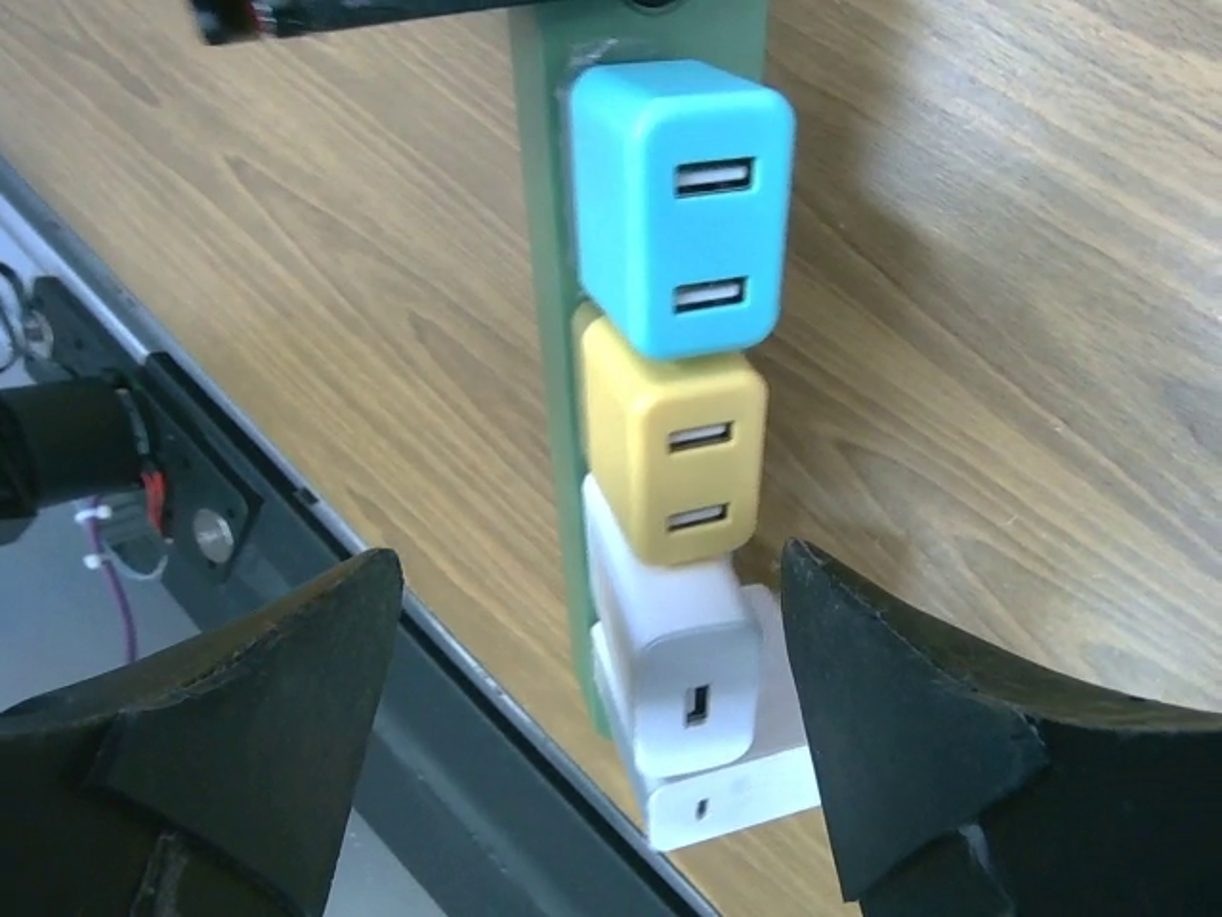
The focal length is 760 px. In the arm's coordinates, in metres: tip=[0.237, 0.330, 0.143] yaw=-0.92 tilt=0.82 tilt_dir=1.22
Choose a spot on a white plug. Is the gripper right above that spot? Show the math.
White plug: pixel (690, 810)
Spot straight below the gripper: (610, 549)
Error right in the picture ≈ 0.014 m
Error up in the picture ≈ -0.064 m
Picture right, in the arm's axes = (cos(yaw), sin(yaw)) = (cos(-0.92), sin(-0.92)) = (0.606, -0.796)
Picture up, in the arm's axes = (-sin(yaw), cos(yaw)) = (0.796, 0.606)
Move = error right × picture right + error up × picture up = 0.014 × (0.606, -0.796) + (-0.064) × (0.796, 0.606) = (-0.042, -0.050) m
New position = tip + move = (0.237, 0.330) + (-0.042, -0.050) = (0.195, 0.280) m
Length of the move = √((-0.042)² + (-0.050)²) = 0.065 m
Lined up (within 0.02 m)? 0.065 ≥ 0.02, so no
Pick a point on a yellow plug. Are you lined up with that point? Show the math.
Yellow plug: pixel (673, 428)
Spot straight below the gripper: (610, 549)
Error right in the picture ≈ 0.023 m
Error up in the picture ≈ 0.029 m
Picture right, in the arm's axes = (cos(yaw), sin(yaw)) = (cos(-0.92), sin(-0.92)) = (0.606, -0.796)
Picture up, in the arm's axes = (-sin(yaw), cos(yaw)) = (0.796, 0.606)
Move = error right × picture right + error up × picture up = 0.023 × (0.606, -0.796) + 0.029 × (0.796, 0.606) = (0.037, -0.001) m
New position = tip + move = (0.237, 0.330) + (0.037, -0.001) = (0.274, 0.329) m
Length of the move = √(0.037² + (-0.001)²) = 0.037 m
Lined up (within 0.02 m)? 0.037 ≥ 0.02, so no
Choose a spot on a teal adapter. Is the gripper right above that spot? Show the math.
Teal adapter: pixel (680, 144)
Spot straight below the gripper: (610, 549)
Error right in the picture ≈ 0.029 m
Error up in the picture ≈ 0.071 m
Picture right, in the arm's axes = (cos(yaw), sin(yaw)) = (cos(-0.92), sin(-0.92)) = (0.606, -0.796)
Picture up, in the arm's axes = (-sin(yaw), cos(yaw)) = (0.796, 0.606)
Move = error right × picture right + error up × picture up = 0.029 × (0.606, -0.796) + 0.071 × (0.796, 0.606) = (0.074, 0.020) m
New position = tip + move = (0.237, 0.330) + (0.074, 0.020) = (0.311, 0.350) m
Length of the move = √(0.074² + 0.020²) = 0.077 m
Lined up (within 0.02 m)? 0.077 ≥ 0.02, so no
